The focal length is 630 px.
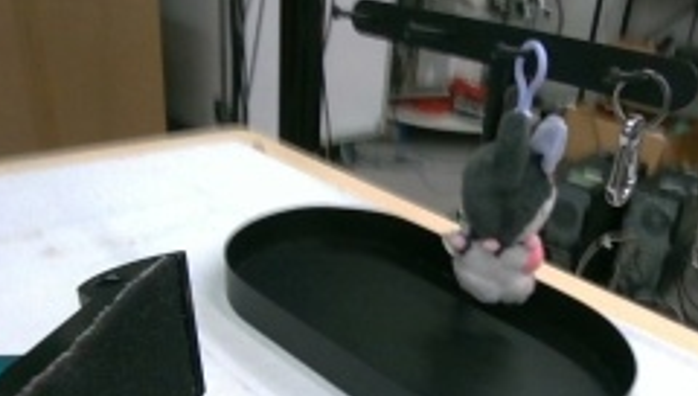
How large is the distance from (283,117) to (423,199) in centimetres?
95.0

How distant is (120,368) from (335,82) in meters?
2.67

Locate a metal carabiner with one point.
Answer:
(626,135)

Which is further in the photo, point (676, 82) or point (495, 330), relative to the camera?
point (495, 330)

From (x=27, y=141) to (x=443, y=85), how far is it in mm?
1916

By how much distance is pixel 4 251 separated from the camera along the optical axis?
0.49 metres

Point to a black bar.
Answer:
(440,33)

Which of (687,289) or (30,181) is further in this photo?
(687,289)

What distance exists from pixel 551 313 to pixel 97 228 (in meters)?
0.36

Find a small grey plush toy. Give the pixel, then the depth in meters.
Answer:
(504,222), 0.353 meters

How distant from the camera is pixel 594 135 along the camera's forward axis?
2491mm

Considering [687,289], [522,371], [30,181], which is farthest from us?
[687,289]

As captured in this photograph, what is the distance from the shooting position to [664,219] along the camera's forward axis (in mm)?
1635

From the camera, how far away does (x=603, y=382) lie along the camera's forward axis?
360 millimetres

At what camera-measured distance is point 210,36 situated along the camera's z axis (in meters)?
2.36

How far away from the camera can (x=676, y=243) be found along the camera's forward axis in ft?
5.51

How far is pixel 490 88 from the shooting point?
0.38 metres

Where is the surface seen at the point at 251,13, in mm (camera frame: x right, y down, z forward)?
(-246, -481, 1750)

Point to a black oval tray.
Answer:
(396, 382)

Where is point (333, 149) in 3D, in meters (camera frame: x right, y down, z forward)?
(-0.057, -0.203, 2.796)

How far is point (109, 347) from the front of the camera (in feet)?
0.24
